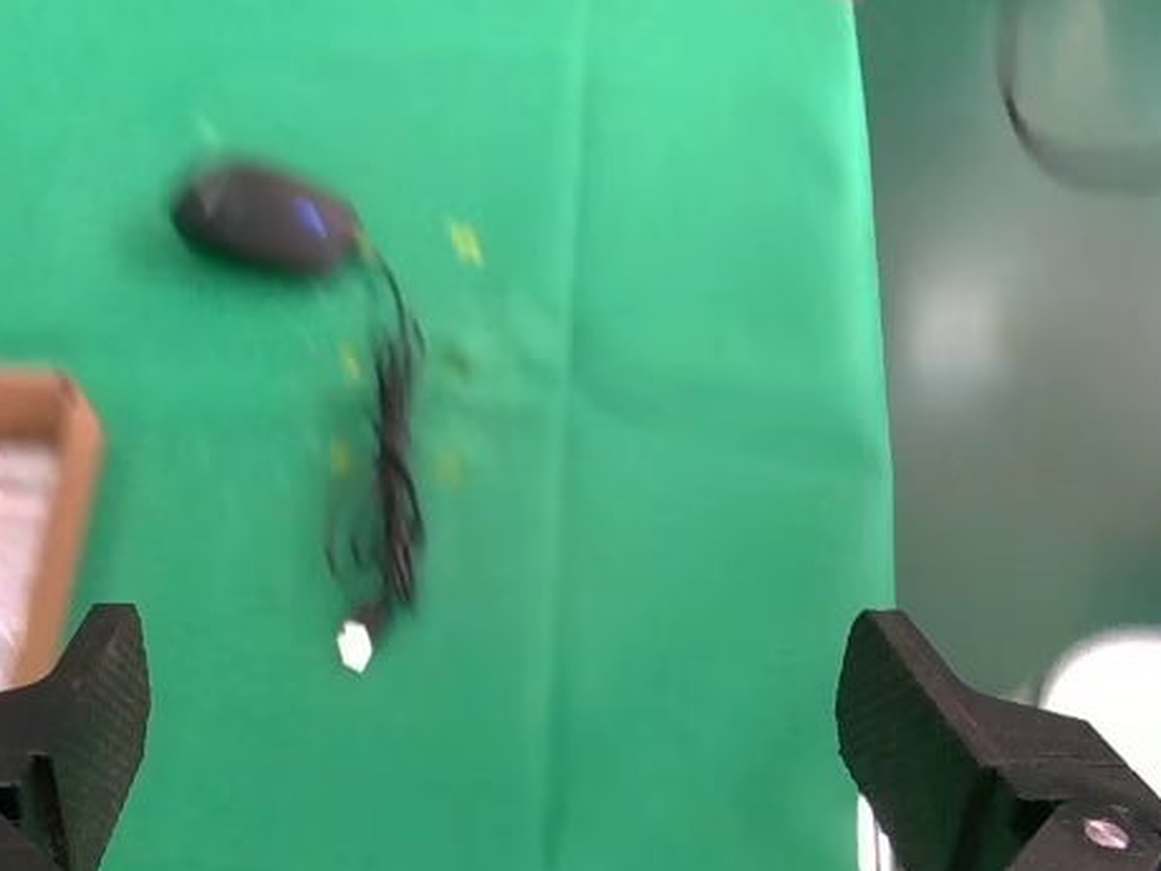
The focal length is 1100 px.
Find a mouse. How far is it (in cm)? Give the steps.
Pixel: (256, 215)
Opposite edges: (180, 190), (357, 249)
Apparent span = √((357 − 180)² + (249 − 190)²) = 187 px
Actual span ≈ 9.8 cm
Depth = focal length × actual span ÷ apparent span = 1100 × 9.8 ÷ 187 = 57.6 cm
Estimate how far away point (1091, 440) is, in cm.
52.6
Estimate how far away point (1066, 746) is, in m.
0.122
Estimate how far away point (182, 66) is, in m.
0.655
